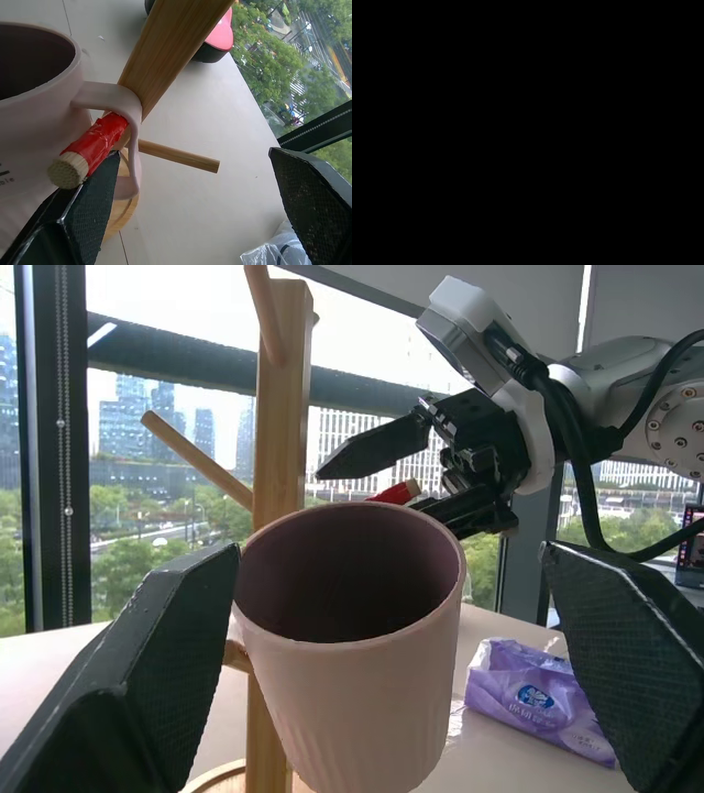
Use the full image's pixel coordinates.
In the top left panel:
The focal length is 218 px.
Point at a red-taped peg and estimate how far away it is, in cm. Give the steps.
Location: (93, 148)
Endpoints: (77, 139), (100, 162)
Size in the image = sqrt((100 - 77)**2 + (162 - 139)**2) = 33 px
Real size ~ 1.0 cm
Depth = focal length * real size / size in the image = 218 * 1.0 / 33 = 6.6 cm
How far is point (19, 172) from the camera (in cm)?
10.4
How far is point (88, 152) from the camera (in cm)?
6.5
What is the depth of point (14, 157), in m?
0.096
